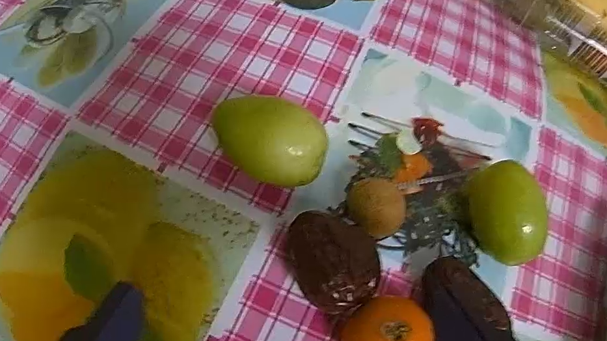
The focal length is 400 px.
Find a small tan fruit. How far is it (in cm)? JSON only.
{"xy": [377, 208], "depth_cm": 16.5}
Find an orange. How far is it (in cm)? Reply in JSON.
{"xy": [388, 340], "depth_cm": 13.3}
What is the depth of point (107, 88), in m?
0.20
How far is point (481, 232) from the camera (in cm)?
17.0
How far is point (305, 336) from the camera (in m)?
0.16
